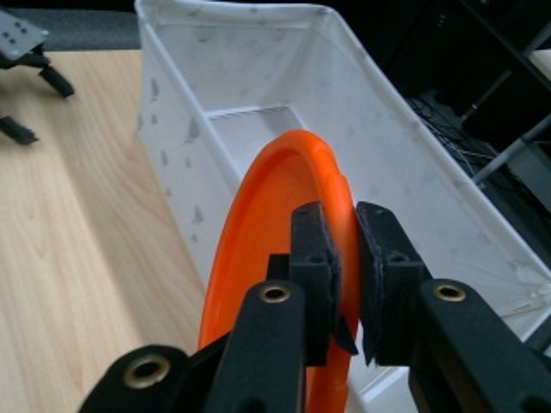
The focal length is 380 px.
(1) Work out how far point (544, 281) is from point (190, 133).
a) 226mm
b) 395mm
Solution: b)
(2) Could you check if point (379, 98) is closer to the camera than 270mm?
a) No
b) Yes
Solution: a)
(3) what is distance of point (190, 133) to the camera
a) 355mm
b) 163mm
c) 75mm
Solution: a)
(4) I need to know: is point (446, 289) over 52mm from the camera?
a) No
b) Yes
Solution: b)
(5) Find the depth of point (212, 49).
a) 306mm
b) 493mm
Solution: b)
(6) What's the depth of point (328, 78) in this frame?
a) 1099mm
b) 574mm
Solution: b)
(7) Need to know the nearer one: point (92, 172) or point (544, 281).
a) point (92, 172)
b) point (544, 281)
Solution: b)
